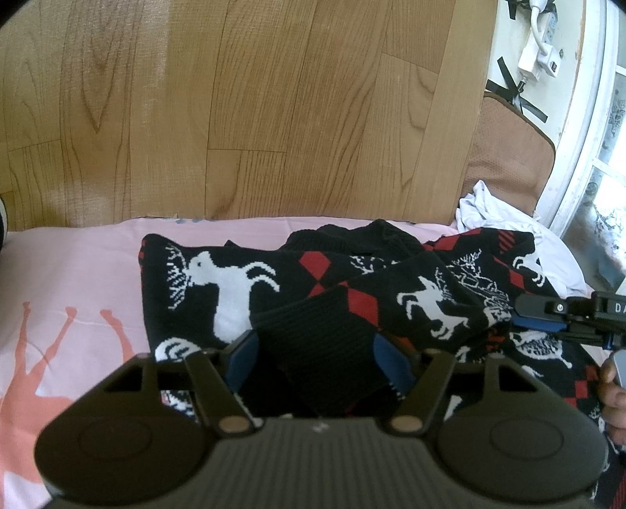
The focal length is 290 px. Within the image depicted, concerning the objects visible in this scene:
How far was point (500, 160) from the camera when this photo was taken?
0.396 m

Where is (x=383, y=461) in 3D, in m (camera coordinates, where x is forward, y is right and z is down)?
(0.046, 0.012, 0.037)

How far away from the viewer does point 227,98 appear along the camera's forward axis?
0.246 m

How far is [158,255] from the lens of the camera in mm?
154

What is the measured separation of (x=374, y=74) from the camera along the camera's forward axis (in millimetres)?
272

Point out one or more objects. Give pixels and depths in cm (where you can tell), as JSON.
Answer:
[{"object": "black knitted sweater", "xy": [235, 282], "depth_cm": 16.9}, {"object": "pink sheet", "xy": [59, 274]}, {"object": "brown mat", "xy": [505, 157], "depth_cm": 39.6}, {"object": "wooden floor", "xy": [274, 98], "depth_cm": 26.1}]

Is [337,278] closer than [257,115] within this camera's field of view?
Yes

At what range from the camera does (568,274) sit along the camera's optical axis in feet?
1.029

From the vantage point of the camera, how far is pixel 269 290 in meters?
0.174

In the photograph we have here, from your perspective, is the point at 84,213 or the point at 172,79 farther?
the point at 84,213

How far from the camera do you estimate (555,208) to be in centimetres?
52.0

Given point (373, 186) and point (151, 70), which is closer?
point (151, 70)

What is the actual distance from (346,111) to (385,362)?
0.277 m

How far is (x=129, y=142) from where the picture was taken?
23.2 cm

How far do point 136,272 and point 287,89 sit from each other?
22.7 centimetres

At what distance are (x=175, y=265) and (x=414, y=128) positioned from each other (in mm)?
320

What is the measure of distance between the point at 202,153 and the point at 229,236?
9.4cm

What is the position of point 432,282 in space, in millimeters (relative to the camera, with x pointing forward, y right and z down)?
(221, 89, 10)
